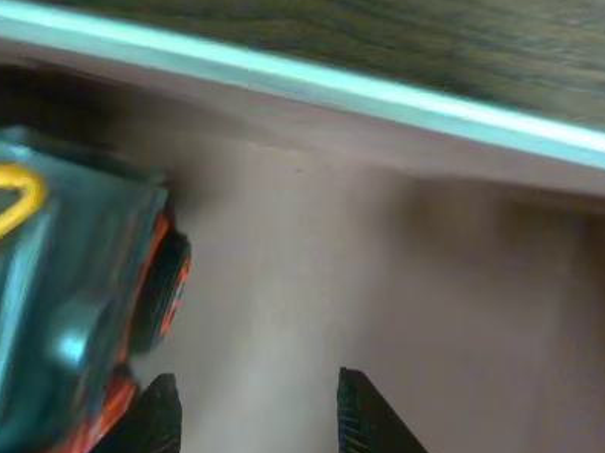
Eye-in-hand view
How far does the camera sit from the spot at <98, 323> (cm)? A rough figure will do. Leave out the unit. 8
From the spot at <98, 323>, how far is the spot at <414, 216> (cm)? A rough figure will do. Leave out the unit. 10
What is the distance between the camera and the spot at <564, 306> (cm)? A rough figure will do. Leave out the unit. 16
